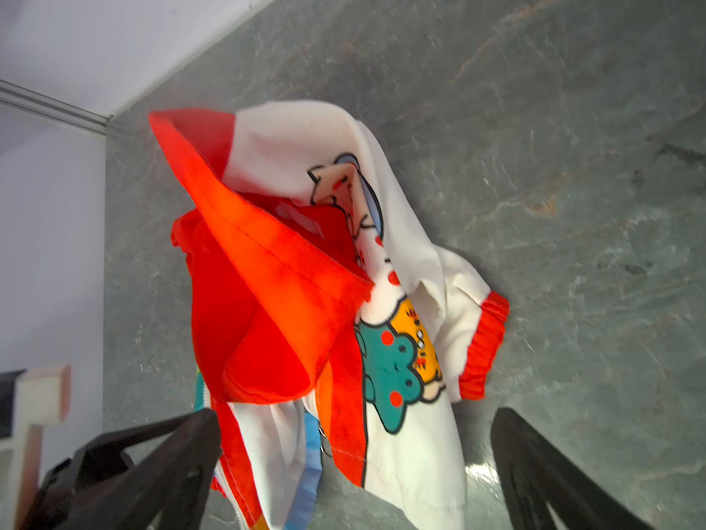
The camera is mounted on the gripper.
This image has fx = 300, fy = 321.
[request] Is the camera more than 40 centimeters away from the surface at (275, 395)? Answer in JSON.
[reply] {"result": false}
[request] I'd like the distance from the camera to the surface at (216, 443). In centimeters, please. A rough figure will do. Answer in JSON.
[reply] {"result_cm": 10}
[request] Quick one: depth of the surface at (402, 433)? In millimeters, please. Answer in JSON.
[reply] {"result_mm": 217}
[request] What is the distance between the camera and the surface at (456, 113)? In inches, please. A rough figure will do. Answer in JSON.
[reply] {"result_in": 10}
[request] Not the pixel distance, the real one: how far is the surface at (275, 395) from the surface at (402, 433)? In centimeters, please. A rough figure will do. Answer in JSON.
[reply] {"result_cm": 10}
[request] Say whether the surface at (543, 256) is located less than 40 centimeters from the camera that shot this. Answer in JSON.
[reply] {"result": true}
